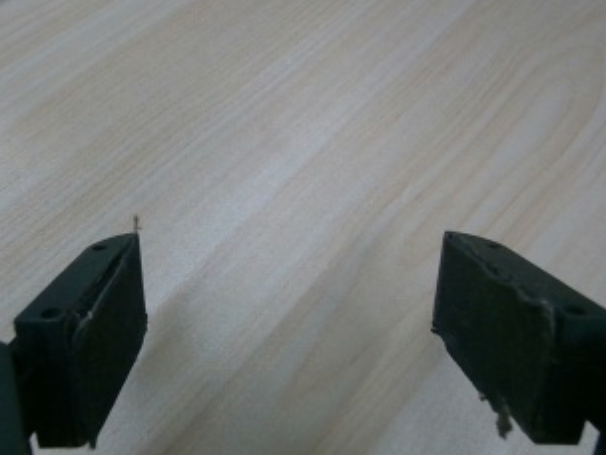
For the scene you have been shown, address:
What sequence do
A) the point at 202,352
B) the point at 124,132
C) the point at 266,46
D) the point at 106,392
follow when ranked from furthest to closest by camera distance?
the point at 266,46, the point at 124,132, the point at 202,352, the point at 106,392

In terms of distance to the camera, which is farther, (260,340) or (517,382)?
(260,340)

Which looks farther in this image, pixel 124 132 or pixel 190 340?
pixel 124 132

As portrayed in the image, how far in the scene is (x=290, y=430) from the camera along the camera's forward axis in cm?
10.8

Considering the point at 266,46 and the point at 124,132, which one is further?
the point at 266,46

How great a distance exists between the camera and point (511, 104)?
0.163 metres

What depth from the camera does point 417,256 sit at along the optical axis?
0.133m

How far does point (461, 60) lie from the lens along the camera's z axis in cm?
16.9

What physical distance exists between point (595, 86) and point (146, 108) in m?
0.164

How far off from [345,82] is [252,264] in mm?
76

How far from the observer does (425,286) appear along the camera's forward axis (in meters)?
0.130

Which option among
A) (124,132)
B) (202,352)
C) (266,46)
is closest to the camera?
(202,352)

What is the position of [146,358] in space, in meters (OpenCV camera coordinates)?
(-0.041, 0.034, 0.110)

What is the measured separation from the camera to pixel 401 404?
0.115m

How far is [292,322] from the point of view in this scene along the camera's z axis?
11.9 centimetres

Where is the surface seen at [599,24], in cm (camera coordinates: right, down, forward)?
(11.8, -8.1, 18.7)

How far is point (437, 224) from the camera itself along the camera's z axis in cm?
13.9

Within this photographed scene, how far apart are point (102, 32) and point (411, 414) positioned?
0.530 ft

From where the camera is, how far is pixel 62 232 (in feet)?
0.393

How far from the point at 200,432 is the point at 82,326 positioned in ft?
0.181

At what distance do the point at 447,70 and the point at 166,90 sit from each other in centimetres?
10.3

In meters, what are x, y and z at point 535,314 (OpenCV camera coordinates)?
(0.035, 0.013, 0.069)

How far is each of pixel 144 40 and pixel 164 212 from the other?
0.071 m
